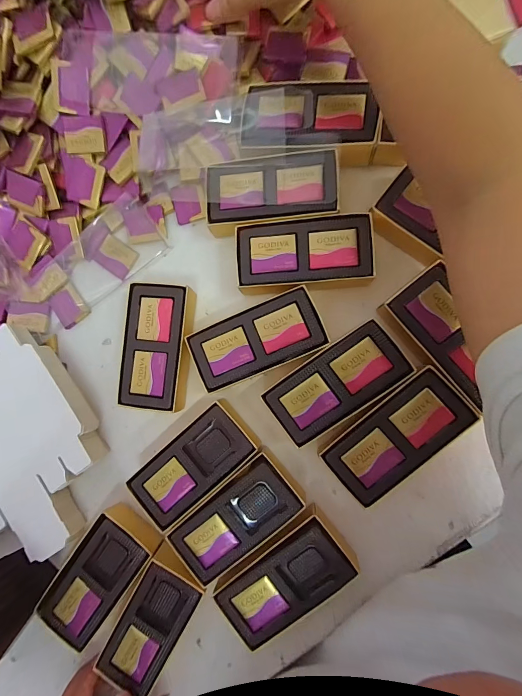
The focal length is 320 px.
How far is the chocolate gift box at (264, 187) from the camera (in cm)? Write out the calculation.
Opposite edges: (206, 203), (338, 177)
Physical span ≈ 12.3 cm
Span in pixels = sqrt((338 - 206)^2 + (203 - 177)^2) = 135 px
Depth = focal length * physical span / span in pixels = 320 * 12.3 / 135 = 29.2 cm
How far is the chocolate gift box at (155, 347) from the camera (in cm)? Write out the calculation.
Opposite edges: (163, 284), (149, 410)
Physical span ≈ 12.1 cm
Span in pixels = sqrt((163 - 149)^2 + (410 - 284)^2) = 127 px
Depth = focal length * physical span / span in pixels = 320 * 12.1 / 127 = 30.5 cm
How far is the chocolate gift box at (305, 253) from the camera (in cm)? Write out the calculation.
Opposite edges: (236, 260), (373, 245)
Physical span ≈ 12.3 cm
Span in pixels = sqrt((373 - 236)^2 + (260 - 245)^2) = 138 px
Depth = focal length * physical span / span in pixels = 320 * 12.3 / 138 = 28.5 cm
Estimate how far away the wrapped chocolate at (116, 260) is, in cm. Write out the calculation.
Opposite edges: (99, 245), (132, 268)
Physical span ≈ 4.2 cm
Span in pixels = sqrt((132 - 99)^2 + (268 - 245)^2) = 40 px
Depth = focal length * physical span / span in pixels = 320 * 4.2 / 40 = 33.6 cm
